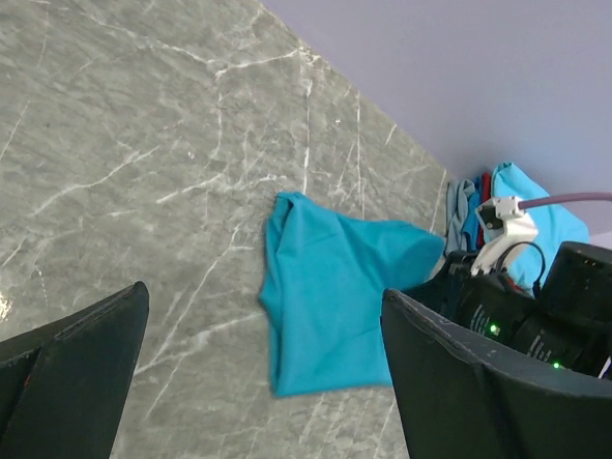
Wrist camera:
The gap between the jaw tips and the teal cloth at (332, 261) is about 33 centimeters.
